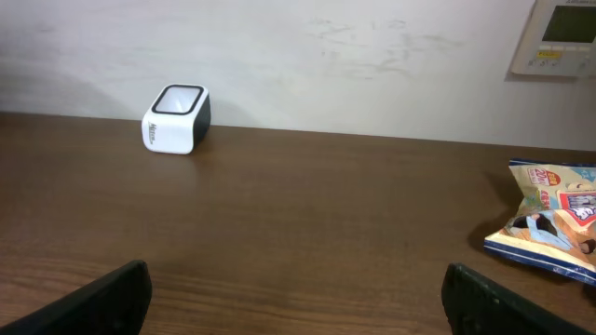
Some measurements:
<question>Of the two, the spot at (x=223, y=202) and the spot at (x=434, y=272), which is closest to the camera?</question>
<answer>spot at (x=434, y=272)</answer>
<question>How far does the camera sit from the spot at (x=118, y=248)? Use cm. Just the number.</question>
<answer>32.8</answer>
<question>Given the spot at (x=28, y=152) and the spot at (x=196, y=256), return the one closer to the camera.</question>
<answer>spot at (x=196, y=256)</answer>
